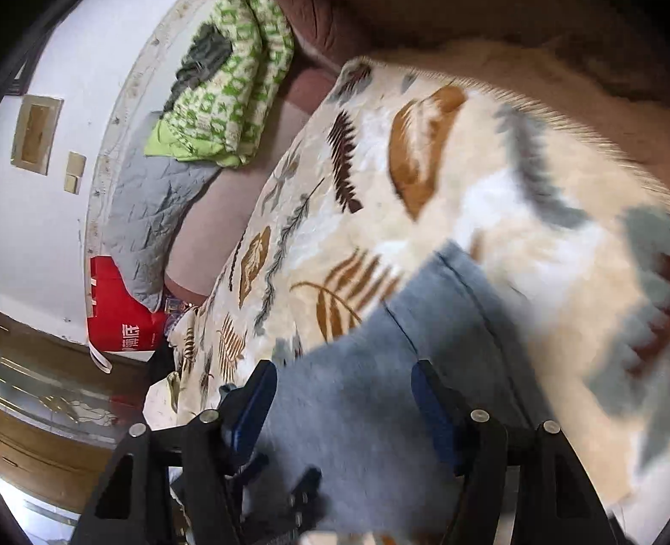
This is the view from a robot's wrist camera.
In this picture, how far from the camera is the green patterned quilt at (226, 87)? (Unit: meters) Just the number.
0.384
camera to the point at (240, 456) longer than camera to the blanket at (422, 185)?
no
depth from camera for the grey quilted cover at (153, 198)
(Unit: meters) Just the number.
0.552
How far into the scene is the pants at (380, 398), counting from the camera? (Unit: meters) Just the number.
0.172
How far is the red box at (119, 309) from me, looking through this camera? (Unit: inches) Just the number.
27.0
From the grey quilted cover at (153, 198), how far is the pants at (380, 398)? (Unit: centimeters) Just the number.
70.1
